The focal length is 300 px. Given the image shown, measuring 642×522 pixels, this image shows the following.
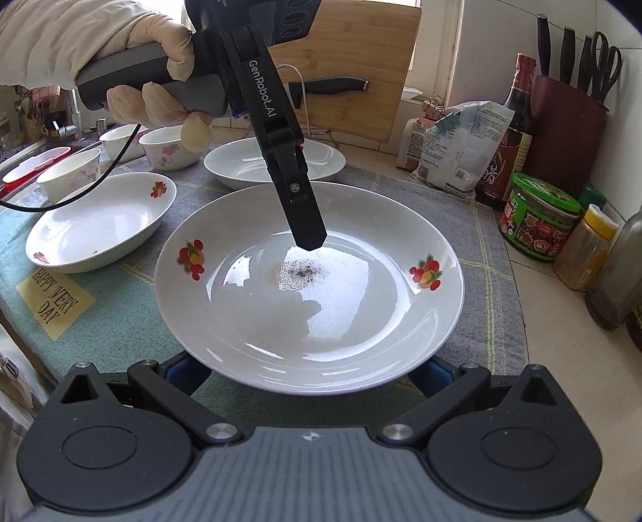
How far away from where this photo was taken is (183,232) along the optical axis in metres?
0.163

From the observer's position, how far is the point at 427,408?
0.208 feet

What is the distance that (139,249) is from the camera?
0.246m

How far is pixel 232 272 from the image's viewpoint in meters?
0.176

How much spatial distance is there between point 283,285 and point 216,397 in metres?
0.075

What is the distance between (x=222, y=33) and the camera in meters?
0.114

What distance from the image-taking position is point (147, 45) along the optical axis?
0.134 meters

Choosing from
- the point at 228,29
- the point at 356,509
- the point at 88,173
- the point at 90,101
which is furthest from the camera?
the point at 88,173

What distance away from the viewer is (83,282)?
8.19 inches

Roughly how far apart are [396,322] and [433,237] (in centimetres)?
6.1

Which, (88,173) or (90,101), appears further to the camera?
(88,173)

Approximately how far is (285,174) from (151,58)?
13.2 cm

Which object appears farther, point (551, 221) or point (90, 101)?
point (551, 221)

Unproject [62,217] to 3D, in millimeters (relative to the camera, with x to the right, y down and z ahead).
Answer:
(-290, -68, 253)

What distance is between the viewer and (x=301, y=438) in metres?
0.053

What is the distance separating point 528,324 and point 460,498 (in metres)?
0.241

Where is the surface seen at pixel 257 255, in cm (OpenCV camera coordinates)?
(-3.4, -1.3, 18.8)

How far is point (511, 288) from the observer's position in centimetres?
24.0

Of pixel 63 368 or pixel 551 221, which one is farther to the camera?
pixel 551 221

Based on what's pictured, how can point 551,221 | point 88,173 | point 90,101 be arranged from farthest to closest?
point 88,173 → point 551,221 → point 90,101

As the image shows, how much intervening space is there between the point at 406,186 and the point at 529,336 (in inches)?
10.28

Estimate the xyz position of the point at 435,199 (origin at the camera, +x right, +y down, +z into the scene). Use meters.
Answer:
(0.166, -0.102, 0.366)

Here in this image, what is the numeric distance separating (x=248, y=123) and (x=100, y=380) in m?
0.617
